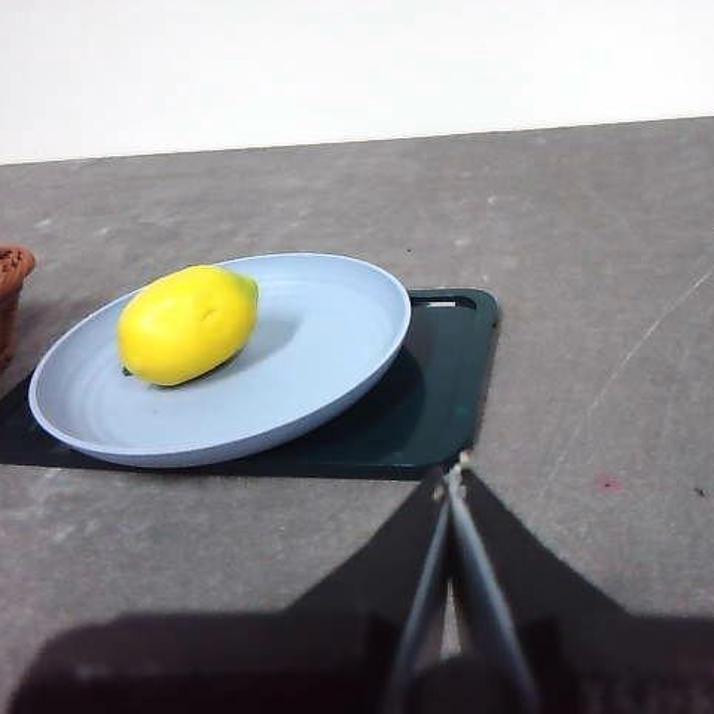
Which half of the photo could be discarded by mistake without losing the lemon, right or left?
right
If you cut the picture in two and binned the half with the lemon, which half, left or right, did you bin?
left
